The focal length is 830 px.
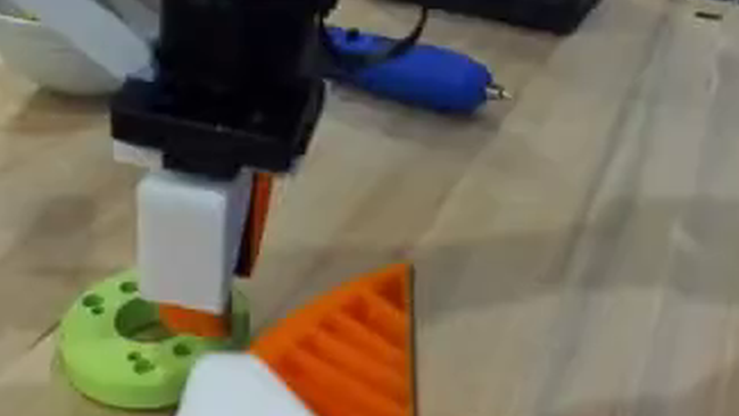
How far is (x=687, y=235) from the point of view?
1.685 feet

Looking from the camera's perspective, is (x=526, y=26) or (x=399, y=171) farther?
(x=526, y=26)

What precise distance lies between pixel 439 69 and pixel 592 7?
305 mm

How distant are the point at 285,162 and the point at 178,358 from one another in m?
0.130

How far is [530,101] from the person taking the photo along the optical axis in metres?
0.670

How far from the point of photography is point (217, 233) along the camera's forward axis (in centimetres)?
31.9

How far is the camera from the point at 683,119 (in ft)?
2.139

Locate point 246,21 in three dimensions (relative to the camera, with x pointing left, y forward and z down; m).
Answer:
(0.041, 0.289, -0.063)

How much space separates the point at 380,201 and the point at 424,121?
0.399 ft

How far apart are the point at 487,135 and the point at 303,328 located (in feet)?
1.533

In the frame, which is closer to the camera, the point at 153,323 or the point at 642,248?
the point at 153,323

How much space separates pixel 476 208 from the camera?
53.4cm

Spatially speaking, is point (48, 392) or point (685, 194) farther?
point (685, 194)

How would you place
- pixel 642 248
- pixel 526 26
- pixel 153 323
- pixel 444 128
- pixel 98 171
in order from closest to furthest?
pixel 153 323 < pixel 642 248 < pixel 98 171 < pixel 444 128 < pixel 526 26

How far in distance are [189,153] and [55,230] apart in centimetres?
23.4

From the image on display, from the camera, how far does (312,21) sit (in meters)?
0.306

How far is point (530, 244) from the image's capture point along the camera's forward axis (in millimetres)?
501

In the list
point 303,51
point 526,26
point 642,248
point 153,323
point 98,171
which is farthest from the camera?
point 526,26

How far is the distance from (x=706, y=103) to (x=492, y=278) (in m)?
0.319

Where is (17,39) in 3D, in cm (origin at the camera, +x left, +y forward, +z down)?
(24.0, 58.7, -11.4)

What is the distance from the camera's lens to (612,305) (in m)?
0.452

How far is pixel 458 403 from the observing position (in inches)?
15.22

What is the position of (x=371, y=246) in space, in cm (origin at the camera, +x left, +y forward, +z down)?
(-0.2, 49.3, 2.3)
